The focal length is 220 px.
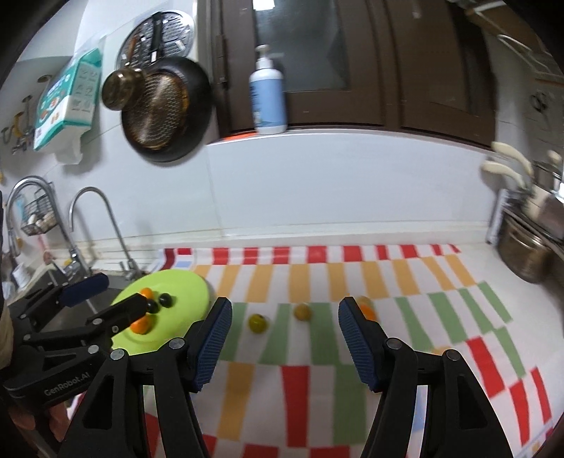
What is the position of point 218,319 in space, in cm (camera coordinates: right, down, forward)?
(-3.1, 3.6, 9.3)

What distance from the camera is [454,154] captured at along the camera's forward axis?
34.0cm

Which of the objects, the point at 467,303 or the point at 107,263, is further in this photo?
the point at 107,263

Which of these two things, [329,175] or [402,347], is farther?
[329,175]

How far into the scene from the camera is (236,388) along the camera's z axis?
21.7cm

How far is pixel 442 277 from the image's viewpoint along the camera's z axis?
34.7 centimetres

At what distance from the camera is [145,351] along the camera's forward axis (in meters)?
0.244

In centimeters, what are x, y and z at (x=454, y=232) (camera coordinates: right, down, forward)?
(41.7, -2.5, 41.8)

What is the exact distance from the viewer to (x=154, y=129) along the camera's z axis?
313 mm

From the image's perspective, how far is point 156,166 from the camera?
392mm

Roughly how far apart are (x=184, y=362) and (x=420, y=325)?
0.324 metres

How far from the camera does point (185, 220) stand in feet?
1.504

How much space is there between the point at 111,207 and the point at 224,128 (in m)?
0.375

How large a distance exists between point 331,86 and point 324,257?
14.54 inches

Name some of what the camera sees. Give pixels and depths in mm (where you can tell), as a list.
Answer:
- orange [366,310]
- green fruit [257,322]: 288 mm

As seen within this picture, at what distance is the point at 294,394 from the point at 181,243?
407 mm

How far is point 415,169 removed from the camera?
0.372m

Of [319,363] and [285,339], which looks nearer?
[319,363]
